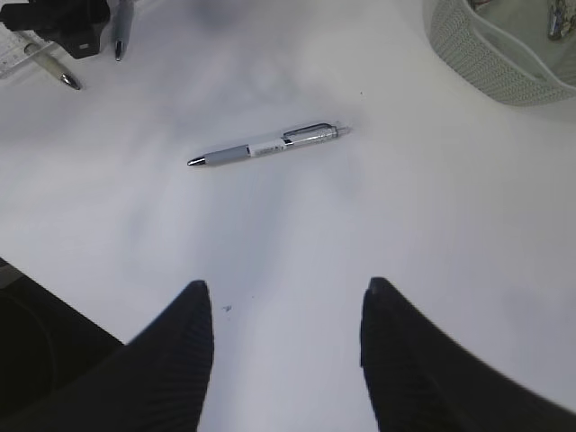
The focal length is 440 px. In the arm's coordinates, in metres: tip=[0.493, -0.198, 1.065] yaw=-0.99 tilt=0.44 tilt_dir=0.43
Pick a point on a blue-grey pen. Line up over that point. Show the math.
Blue-grey pen: pixel (322, 132)
Going straight down, the gripper lands at: (258, 231)
Offset right in the picture ~ 0.058 m
Offset up in the picture ~ 0.089 m
Picture right, in the arm's axes = (cos(yaw), sin(yaw)) = (cos(-0.99), sin(-0.99)) = (0.549, -0.836)
Picture up, in the arm's axes = (-sin(yaw), cos(yaw)) = (0.836, 0.549)
Move = offset right * picture right + offset up * picture up = 0.058 * (0.549, -0.836) + 0.089 * (0.836, 0.549) = (0.106, 0.000) m
New position = tip + move = (0.493, -0.198) + (0.106, 0.000) = (0.599, -0.198) m
Distance to move = sqrt(0.106**2 + 0.000**2) = 0.106 m
Already lined up (within 0.02 m)? 0.106 >= 0.02, so no
